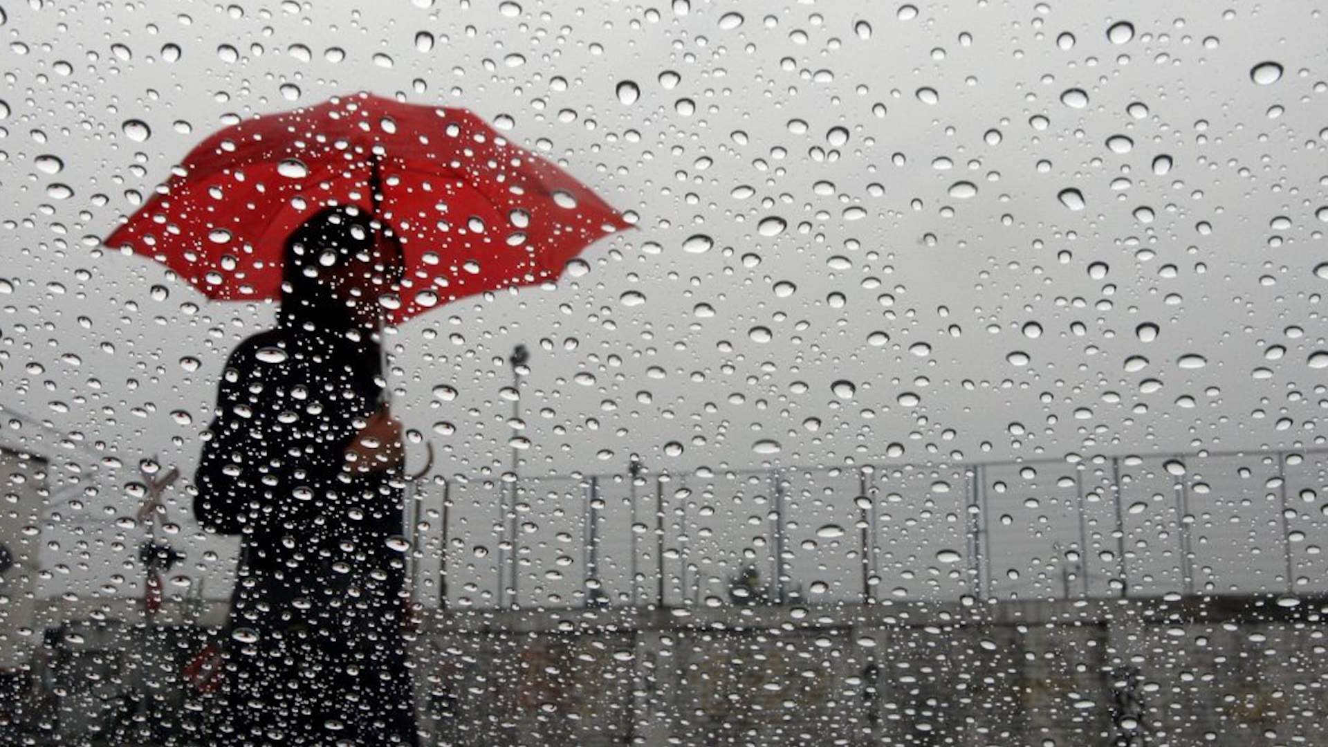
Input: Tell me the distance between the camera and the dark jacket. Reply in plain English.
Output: I'd estimate 395cm.
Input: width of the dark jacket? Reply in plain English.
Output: I'd put it at 41cm.
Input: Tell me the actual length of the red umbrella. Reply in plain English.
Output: 103cm.
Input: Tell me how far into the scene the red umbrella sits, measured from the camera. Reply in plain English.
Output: That's 385cm.
